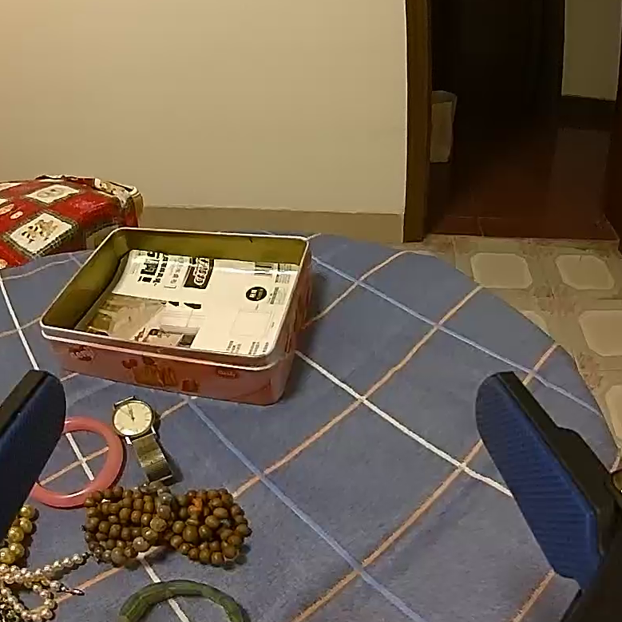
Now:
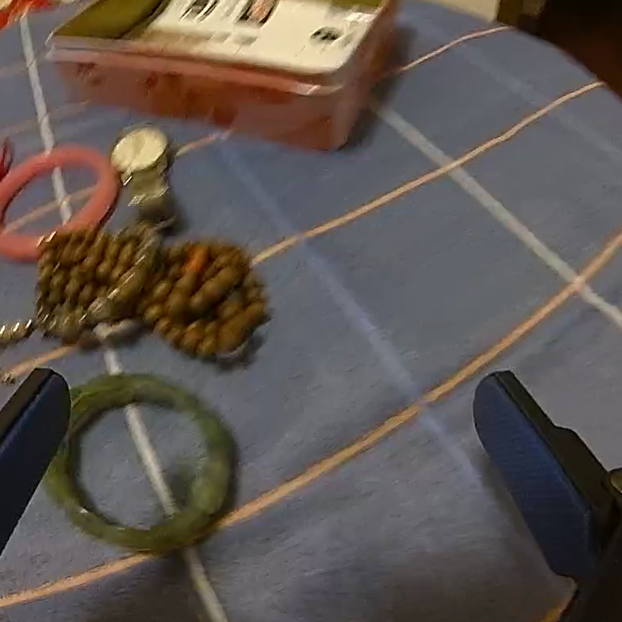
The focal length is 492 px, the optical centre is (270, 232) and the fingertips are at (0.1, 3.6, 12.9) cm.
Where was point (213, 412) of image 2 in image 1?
[227, 595]
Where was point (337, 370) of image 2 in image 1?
[301, 558]
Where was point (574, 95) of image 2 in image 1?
[457, 308]
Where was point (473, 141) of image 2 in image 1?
[377, 374]
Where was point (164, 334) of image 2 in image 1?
[185, 553]
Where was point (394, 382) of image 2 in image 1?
[338, 559]
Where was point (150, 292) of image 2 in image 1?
[171, 528]
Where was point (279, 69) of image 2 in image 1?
[228, 356]
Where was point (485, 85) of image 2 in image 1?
[385, 319]
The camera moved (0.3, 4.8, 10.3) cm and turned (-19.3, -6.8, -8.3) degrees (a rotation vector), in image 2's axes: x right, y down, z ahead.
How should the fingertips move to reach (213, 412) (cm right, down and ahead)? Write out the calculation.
Same point in image 1: (227, 595)
Lens distortion: too large to triangulate
Depth by eye ≈ 15.7 cm
Right of the camera ≈ -1.9 cm
Down from the camera ≈ 6.0 cm
Offset = (right, down, depth) − fingertips = (-1.9, 6.0, 15.7) − (0.1, 3.6, 12.9) = (-2.0, 2.4, 2.8) cm
Between the fingers? no
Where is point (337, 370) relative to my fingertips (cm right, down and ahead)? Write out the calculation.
Same point in image 1: (301, 558)
Lens distortion: too large to triangulate
Depth by eye ≈ 17.0 cm
Right of the camera ≈ 2.4 cm
Down from the camera ≈ 5.0 cm
Offset = (right, down, depth) − fingertips = (2.4, 5.0, 17.0) − (0.1, 3.6, 12.9) = (2.3, 1.4, 4.1) cm
Between the fingers? no
